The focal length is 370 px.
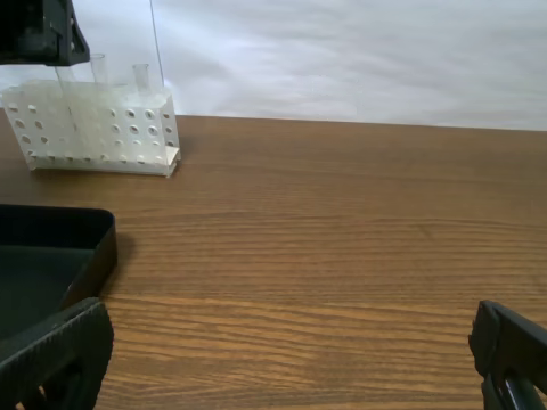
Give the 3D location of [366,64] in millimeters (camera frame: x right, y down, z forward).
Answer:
(140, -212, 554)

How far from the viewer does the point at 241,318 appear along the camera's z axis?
28.8cm

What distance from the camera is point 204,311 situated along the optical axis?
0.963 feet

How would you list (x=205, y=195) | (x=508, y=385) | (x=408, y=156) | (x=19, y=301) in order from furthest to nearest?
(x=408, y=156), (x=205, y=195), (x=19, y=301), (x=508, y=385)

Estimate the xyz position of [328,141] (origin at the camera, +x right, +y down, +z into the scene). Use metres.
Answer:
(0.082, -0.093, 0.549)

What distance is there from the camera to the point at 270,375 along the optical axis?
9.82 inches

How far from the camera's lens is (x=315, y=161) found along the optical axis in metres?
0.499

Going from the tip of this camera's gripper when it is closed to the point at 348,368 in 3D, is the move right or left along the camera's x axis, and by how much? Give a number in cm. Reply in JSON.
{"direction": "right", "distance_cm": 4.7}

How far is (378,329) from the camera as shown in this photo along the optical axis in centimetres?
27.9

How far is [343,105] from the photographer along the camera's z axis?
59.3 cm

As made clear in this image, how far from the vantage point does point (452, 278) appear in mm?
325

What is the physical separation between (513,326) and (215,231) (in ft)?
1.043

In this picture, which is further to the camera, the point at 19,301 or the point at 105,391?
the point at 19,301

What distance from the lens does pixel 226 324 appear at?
0.284 m

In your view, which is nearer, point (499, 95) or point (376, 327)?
point (376, 327)

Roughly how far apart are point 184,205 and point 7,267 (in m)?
0.164

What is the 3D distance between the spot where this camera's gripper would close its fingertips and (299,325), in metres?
0.197

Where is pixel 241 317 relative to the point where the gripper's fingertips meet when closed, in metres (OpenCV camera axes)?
(-0.030, 0.057, 0.192)

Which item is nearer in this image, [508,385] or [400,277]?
[508,385]

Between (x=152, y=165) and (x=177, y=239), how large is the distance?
13.3cm

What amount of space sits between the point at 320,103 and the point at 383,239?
0.303 meters

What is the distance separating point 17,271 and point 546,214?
21.07 inches

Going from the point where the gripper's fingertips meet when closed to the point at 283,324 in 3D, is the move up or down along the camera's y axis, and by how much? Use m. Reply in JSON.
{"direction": "down", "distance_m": 0.061}

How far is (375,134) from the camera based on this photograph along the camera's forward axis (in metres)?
0.570

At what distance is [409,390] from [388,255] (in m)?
0.133

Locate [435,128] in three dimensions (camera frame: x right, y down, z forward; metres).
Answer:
(0.267, -0.127, 0.599)

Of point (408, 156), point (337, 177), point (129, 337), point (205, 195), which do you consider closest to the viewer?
point (129, 337)
